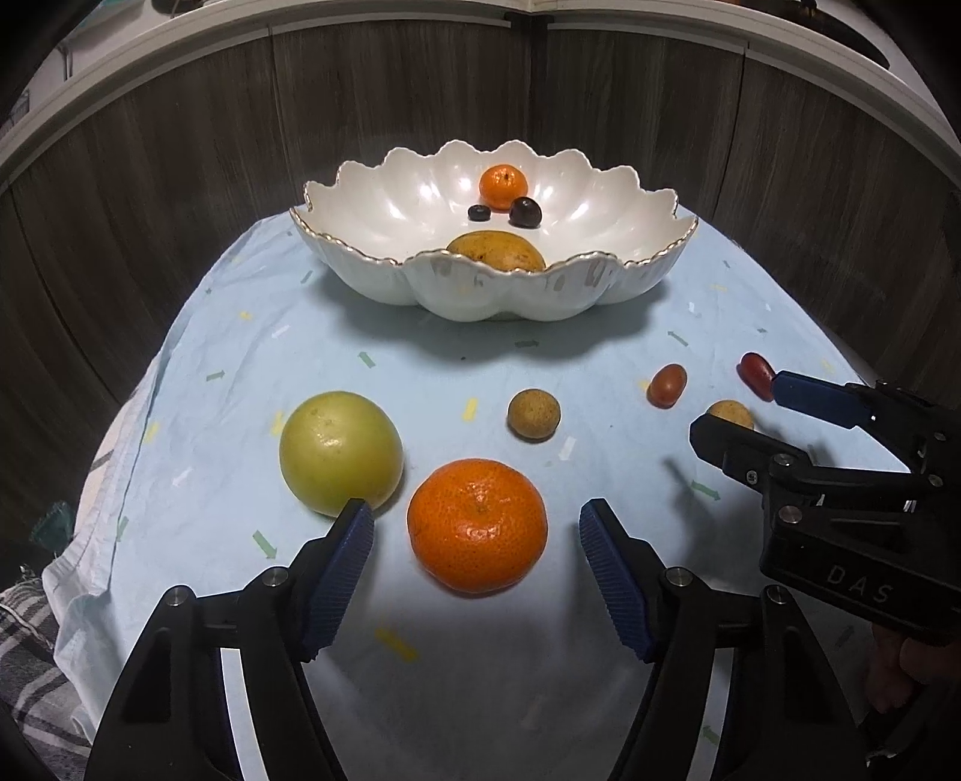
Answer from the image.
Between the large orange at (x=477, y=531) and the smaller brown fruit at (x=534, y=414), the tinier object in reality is the smaller brown fruit.
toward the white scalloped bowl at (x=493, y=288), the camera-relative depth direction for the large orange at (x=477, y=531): farther
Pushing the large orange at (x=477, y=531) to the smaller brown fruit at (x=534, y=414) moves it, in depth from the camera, farther
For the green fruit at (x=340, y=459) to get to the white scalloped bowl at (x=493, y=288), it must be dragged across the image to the right.
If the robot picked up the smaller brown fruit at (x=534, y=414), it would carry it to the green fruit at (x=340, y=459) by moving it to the left in the frame.
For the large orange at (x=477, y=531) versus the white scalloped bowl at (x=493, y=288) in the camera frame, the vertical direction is down.
